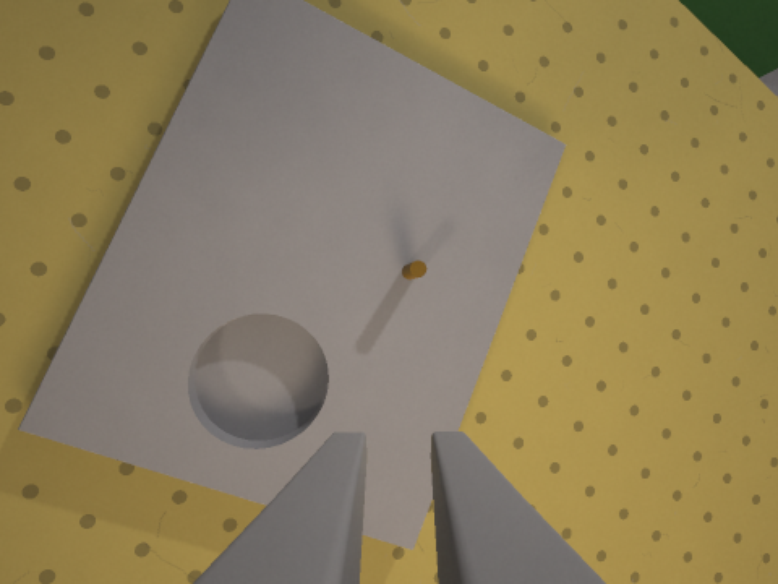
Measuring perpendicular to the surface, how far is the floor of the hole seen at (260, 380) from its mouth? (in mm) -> 9
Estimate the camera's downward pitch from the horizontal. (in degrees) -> 80
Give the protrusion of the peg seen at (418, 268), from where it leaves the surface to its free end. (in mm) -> 14
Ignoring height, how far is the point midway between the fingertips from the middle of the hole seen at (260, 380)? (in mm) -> 35
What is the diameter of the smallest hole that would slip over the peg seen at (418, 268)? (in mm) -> 6
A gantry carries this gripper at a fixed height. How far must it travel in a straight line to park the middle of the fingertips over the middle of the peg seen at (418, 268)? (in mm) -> 45
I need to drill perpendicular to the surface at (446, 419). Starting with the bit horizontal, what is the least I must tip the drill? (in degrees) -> 90
